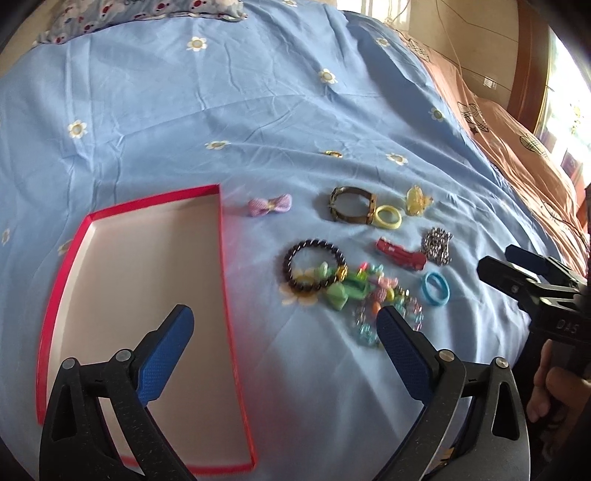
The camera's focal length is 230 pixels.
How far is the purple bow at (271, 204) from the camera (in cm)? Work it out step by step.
Actual span ≈ 4.9 cm
Opposite edges: (248, 208), (291, 201)
Span in the image = sqrt((291 - 248)^2 + (208 - 201)^2) = 44 px
Distance from the camera = focal length * actual span / span in the image = 230 * 4.9 / 44 = 25.6 cm
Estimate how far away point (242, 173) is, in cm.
30.0
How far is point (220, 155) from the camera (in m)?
0.35
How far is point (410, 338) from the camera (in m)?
0.07
